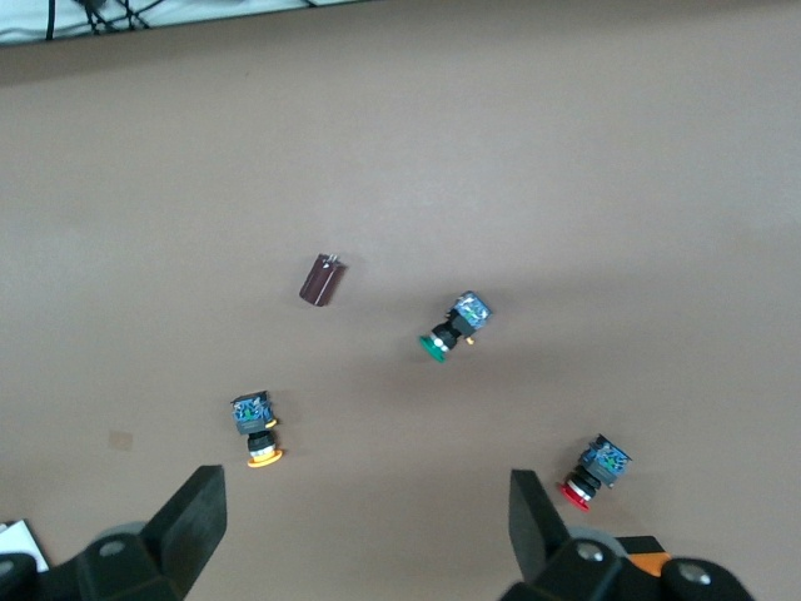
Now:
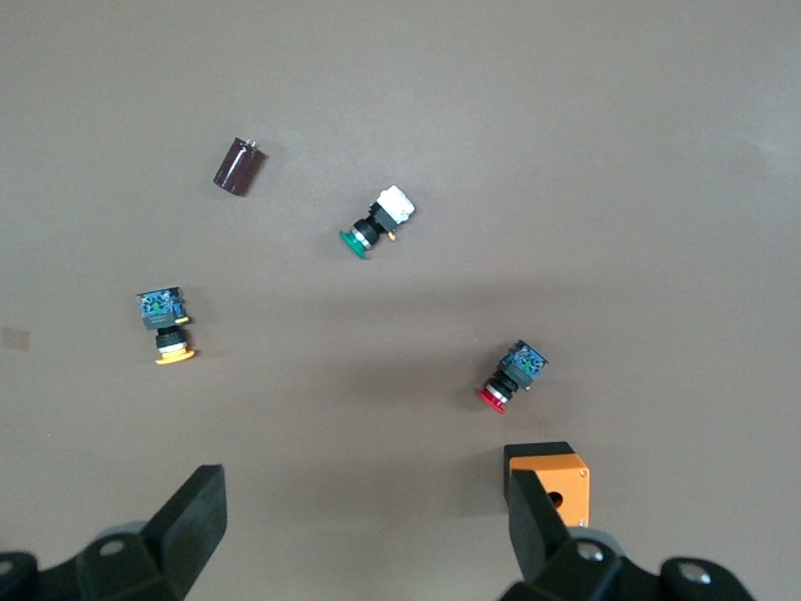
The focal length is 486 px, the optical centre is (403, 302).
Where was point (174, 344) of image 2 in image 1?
[264, 448]
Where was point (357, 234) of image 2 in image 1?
[436, 340]
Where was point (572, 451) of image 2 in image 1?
[660, 546]
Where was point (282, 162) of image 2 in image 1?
[362, 272]
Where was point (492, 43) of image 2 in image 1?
[560, 152]
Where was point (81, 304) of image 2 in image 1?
[178, 409]
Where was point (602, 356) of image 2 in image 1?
[686, 449]
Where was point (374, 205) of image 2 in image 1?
[452, 312]
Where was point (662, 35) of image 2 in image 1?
[732, 134]
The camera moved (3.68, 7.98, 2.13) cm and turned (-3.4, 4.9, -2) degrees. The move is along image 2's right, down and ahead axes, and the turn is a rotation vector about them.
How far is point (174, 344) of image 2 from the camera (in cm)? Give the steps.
Same point in image 1: (264, 448)
Lens distortion: small
Corrected for the turn = (264, 448) rotated by (3.4, -4.9, 2) degrees = (216, 415)
Parallax in y = 415 - 344 = 71 px
Pixels from centre = 415 - 302 = 113 px
Depth = (focal length × move down - pixels from centre × move ahead) / parallax = (486 × 7.98 - 113 × 2.13) / 71 = (3878.28 - 240.69) / 71 = 3637.59 / 71 = 51.2 cm
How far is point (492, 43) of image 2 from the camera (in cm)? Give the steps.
Same point in image 1: (560, 152)
Lens distortion: small
Corrected for the turn = (560, 152) rotated by (3.4, -4.9, 2) degrees = (523, 129)
Parallax in y = 129 - 43 = 86 px
Pixels from centre = 129 - 302 = -173 px
Depth = (focal length × move down - pixels from centre × move ahead) / parallax = (486 × 7.98 - (-173) × 2.13) / 86 = (3878.28 - (-368.49)) / 86 = 4246.77 / 86 = 49.4 cm
